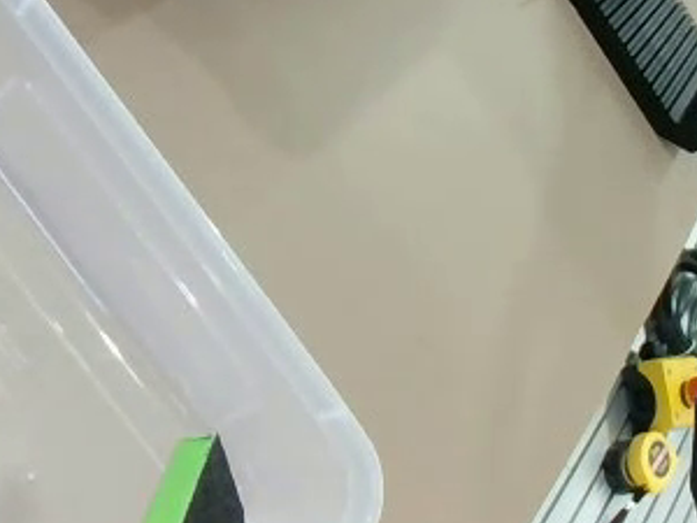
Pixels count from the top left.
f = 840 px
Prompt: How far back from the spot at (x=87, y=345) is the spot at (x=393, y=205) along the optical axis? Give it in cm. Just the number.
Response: 15.0

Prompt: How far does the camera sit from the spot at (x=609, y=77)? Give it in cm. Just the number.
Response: 77.5

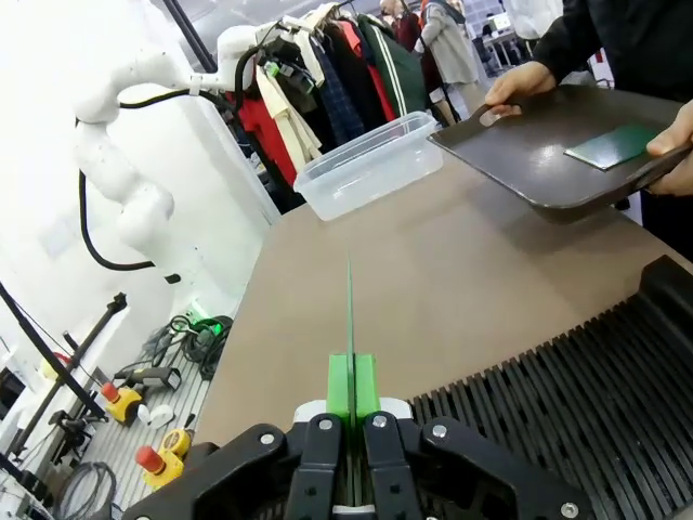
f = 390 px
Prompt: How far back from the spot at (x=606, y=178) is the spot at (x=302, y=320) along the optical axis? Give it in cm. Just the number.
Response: 23.5

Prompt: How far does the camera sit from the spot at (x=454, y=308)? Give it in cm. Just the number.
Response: 42.1

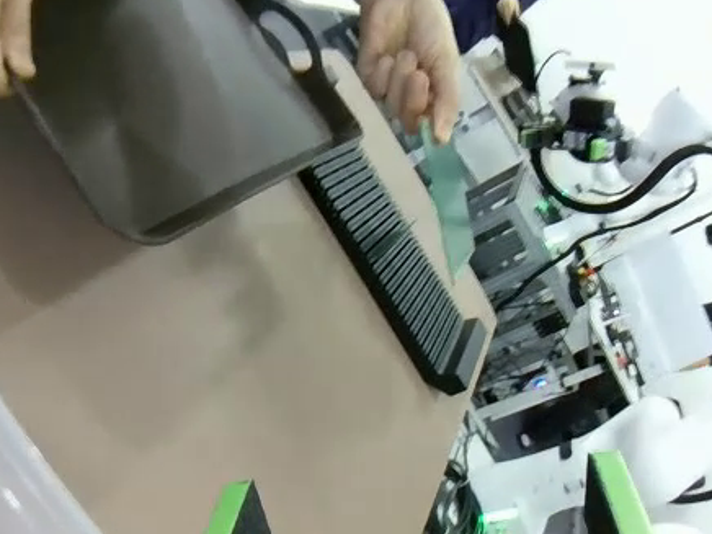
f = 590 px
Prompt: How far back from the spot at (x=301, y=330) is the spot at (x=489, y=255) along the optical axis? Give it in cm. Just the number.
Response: 225.1

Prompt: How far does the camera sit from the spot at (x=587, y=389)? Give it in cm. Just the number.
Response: 296.6

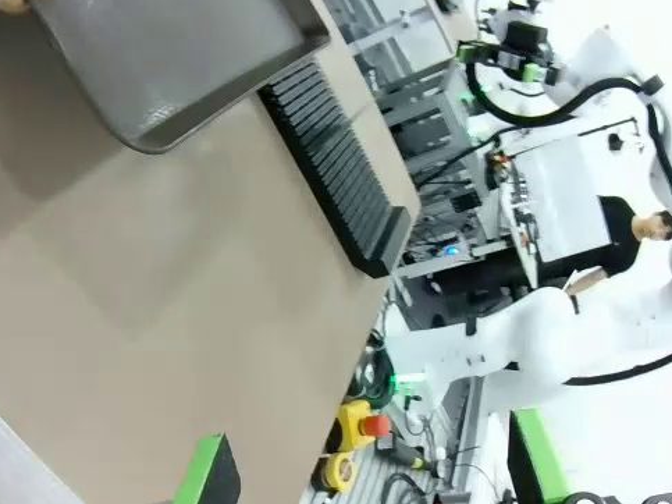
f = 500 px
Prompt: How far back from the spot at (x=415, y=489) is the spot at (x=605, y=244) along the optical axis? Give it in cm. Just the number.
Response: 125.9

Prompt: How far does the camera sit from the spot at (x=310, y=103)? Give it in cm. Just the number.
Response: 73.8

